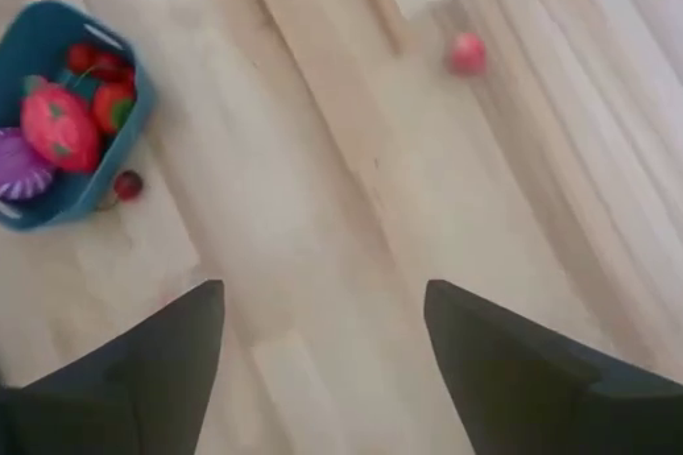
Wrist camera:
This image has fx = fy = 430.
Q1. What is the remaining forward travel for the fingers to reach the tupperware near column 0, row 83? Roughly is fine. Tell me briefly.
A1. Around 236 mm to go.

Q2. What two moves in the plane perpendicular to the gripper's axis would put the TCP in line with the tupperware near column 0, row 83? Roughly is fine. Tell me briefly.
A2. The gripper should go 228 mm left and 40 mm up.

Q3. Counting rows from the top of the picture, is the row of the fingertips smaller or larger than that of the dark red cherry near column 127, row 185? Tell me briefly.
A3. The row number is larger for the fingertips.

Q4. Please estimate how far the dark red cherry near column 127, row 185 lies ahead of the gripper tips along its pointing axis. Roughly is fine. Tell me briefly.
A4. About 225 mm, forward only.

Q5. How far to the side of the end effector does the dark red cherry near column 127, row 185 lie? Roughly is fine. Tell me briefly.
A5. It comes to 139 mm left.

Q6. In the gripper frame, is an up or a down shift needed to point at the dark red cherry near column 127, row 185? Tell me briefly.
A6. Go down.

